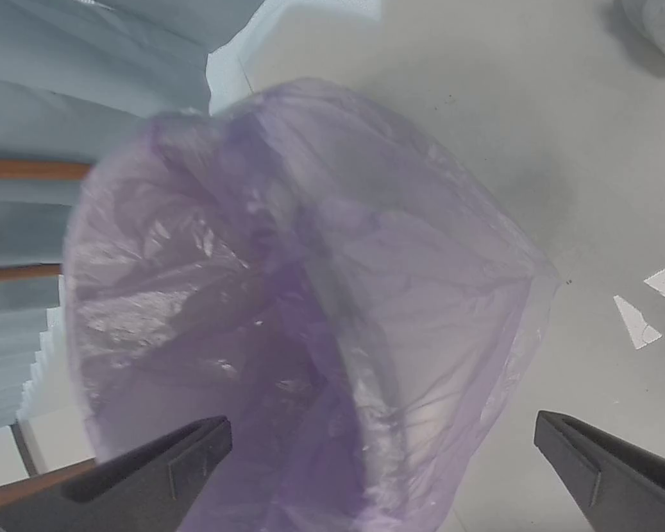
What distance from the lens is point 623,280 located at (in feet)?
0.702

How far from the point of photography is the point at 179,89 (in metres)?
0.352

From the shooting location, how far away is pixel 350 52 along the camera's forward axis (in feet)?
1.071

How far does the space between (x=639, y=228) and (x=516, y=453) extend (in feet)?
0.789

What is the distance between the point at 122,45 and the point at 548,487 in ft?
2.027

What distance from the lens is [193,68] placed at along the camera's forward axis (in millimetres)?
351

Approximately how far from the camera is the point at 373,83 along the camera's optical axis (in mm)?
318

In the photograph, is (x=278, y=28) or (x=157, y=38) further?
(x=278, y=28)

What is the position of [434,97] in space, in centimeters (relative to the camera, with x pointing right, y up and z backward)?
(9.5, 16.4, -28.9)

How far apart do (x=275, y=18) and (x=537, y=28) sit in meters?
0.315

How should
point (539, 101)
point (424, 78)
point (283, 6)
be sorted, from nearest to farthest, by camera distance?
point (539, 101), point (424, 78), point (283, 6)

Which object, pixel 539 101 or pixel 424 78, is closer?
pixel 539 101

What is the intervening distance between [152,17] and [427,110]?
0.320 metres

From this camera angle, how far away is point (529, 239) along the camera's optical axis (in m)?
0.257

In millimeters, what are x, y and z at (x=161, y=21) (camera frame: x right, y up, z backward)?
(-205, 273, -310)

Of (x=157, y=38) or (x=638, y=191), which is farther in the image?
(x=157, y=38)

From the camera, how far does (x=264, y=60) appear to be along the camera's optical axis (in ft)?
1.255

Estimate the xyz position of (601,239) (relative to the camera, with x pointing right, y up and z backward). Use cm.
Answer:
(22.6, 2.3, -22.3)

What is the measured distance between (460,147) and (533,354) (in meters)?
0.202

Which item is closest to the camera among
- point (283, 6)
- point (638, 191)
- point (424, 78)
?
point (638, 191)

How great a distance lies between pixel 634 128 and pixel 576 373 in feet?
0.735

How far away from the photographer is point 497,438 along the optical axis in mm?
277

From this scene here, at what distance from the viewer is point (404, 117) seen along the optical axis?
1.003 ft
